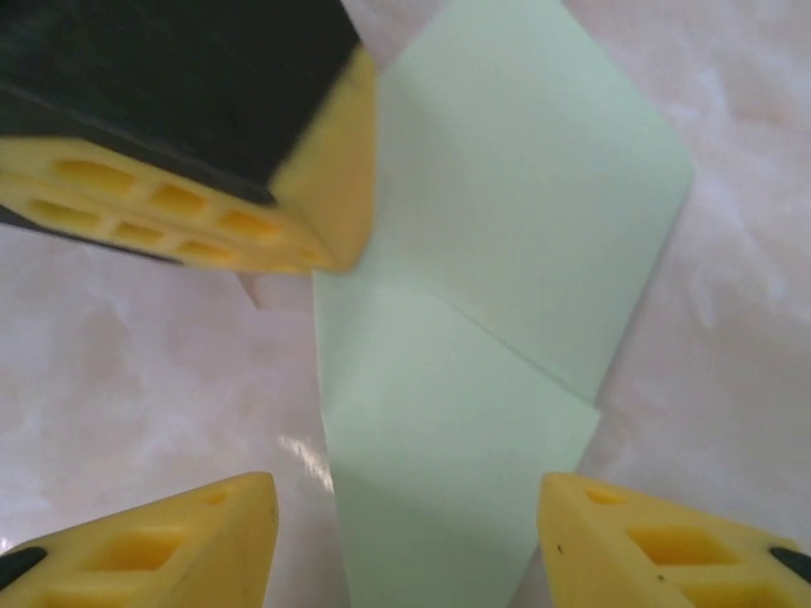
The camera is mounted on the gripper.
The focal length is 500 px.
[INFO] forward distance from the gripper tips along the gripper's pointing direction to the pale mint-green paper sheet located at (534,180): 0.101 m.
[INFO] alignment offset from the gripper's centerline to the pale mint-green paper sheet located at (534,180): Right: 0.043 m, up: 0.039 m.
